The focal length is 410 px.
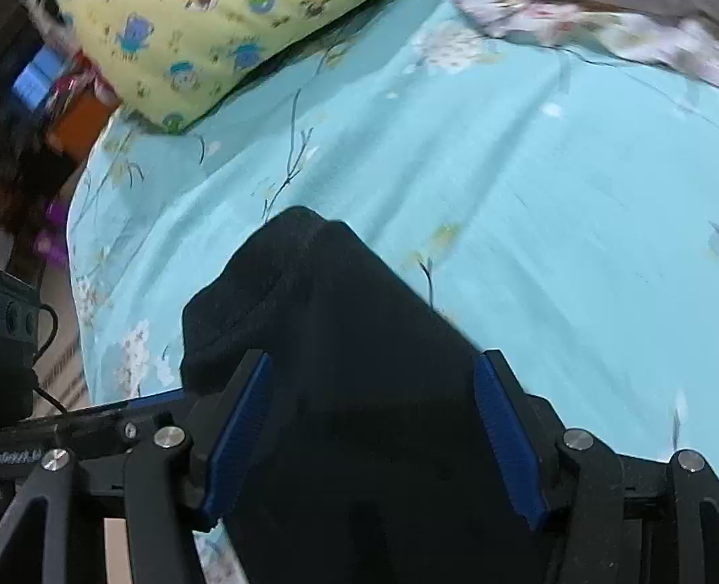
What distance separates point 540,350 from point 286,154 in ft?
0.765

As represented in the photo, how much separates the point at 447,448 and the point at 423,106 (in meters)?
0.211

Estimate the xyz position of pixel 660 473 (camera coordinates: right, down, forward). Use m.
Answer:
(0.064, 0.042, 0.066)

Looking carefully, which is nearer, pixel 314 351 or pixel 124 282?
pixel 314 351

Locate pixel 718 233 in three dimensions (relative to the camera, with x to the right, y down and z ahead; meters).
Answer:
(0.158, -0.021, 0.129)

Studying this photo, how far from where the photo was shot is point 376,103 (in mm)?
263

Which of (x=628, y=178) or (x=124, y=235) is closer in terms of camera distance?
(x=628, y=178)

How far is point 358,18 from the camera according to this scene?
32.4 centimetres

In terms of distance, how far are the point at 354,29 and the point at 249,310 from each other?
0.921 ft

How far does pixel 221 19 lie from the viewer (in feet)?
0.894

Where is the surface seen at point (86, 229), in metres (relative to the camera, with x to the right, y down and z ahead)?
(-0.289, -0.058, 0.365)

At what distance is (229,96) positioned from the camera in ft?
1.152

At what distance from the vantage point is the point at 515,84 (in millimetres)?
221

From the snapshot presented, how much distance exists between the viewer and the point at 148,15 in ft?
0.838

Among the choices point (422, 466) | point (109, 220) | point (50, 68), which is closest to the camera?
point (422, 466)

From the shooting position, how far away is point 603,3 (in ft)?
0.644

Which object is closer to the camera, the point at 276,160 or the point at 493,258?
the point at 493,258

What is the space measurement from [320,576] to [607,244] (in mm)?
191

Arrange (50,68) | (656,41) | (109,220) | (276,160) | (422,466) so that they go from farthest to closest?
(50,68), (109,220), (276,160), (656,41), (422,466)

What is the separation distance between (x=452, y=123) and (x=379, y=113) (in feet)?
0.175

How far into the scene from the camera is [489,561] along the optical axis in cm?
12.5

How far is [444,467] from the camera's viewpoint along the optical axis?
14.5cm

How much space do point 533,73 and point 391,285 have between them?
0.170 m
